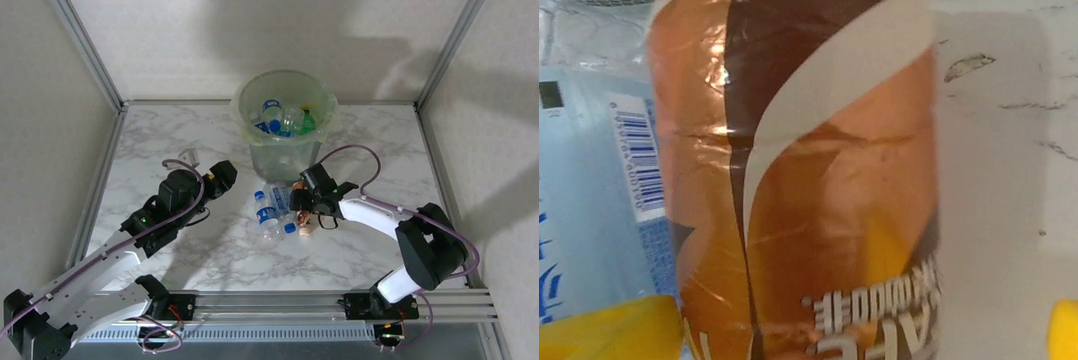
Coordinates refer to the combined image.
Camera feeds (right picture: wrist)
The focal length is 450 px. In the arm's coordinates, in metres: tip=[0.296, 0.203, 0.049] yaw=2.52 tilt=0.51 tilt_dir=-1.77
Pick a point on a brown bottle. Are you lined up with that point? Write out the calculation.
Brown bottle: pixel (806, 192)
Spot straight below the gripper: (865, 321)
Offset right in the image ≈ -0.005 m
Offset up in the image ≈ 0.030 m
Image right, in the arm's axes = (cos(yaw), sin(yaw)) = (cos(2.52), sin(2.52)) = (-0.813, 0.582)
Image up, in the arm's axes = (-sin(yaw), cos(yaw)) = (-0.582, -0.813)
Move = offset right × image right + offset up × image up = -0.005 × (-0.813, 0.582) + 0.030 × (-0.582, -0.813) = (-0.013, -0.027) m
Target = tip + move = (0.296, 0.203) + (-0.013, -0.027) = (0.283, 0.176) m
Distance to move = √((-0.013)² + (-0.027)²) = 0.030 m
Lined up (within 0.02 m)? 0.030 ≥ 0.02, so no
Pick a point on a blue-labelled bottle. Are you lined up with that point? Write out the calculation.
Blue-labelled bottle: pixel (558, 192)
Spot straight below the gripper: (865, 321)
Offset right in the image ≈ -0.067 m
Offset up in the image ≈ 0.027 m
Image right, in the arm's axes = (cos(yaw), sin(yaw)) = (cos(2.52), sin(2.52)) = (-0.813, 0.582)
Image up, in the arm's axes = (-sin(yaw), cos(yaw)) = (-0.582, -0.813)
Move = offset right × image right + offset up × image up = -0.067 × (-0.813, 0.582) + 0.027 × (-0.582, -0.813) = (0.039, -0.061) m
Target = tip + move = (0.296, 0.203) + (0.039, -0.061) = (0.335, 0.142) m
Distance to move = √(0.039² + (-0.061)²) = 0.072 m
Lined up (within 0.02 m)? 0.072 ≥ 0.02, so no
